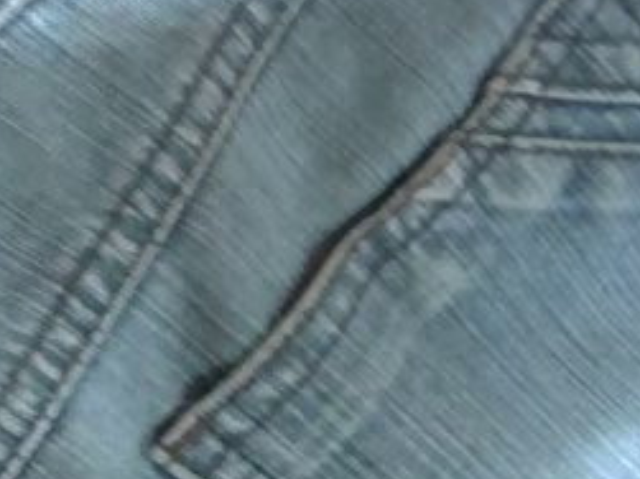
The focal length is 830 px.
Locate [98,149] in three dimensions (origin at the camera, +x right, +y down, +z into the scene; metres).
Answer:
(-0.034, -0.014, 0.125)

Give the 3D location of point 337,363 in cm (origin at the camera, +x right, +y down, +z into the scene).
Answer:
(0.3, 2.1, 14.3)

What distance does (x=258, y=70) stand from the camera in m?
0.140

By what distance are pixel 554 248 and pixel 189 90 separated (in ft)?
0.244

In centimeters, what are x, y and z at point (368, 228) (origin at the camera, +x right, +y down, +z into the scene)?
(0.7, -0.2, 14.7)

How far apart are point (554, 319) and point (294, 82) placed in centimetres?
6.6

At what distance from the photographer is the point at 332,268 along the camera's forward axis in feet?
0.472

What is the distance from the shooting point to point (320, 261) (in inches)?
5.65

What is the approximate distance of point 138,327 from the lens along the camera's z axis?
128 mm

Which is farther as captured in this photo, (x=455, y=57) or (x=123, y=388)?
(x=455, y=57)

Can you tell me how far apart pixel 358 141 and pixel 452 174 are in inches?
0.71

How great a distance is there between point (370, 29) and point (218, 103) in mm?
31

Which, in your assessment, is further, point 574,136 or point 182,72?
point 574,136

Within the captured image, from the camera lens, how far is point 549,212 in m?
0.163

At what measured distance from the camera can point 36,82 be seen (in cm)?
12.1

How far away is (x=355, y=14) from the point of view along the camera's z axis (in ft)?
0.487

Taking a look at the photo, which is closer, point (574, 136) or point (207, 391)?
point (207, 391)

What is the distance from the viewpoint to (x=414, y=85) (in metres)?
0.153

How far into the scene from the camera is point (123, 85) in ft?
0.416

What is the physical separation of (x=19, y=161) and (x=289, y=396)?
0.058 metres
